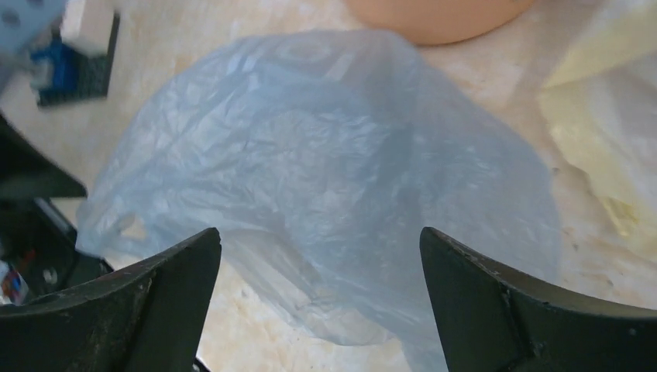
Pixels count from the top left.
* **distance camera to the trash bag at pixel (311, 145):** 22 centimetres
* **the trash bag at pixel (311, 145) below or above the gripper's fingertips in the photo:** above
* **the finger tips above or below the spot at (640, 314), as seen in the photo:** above
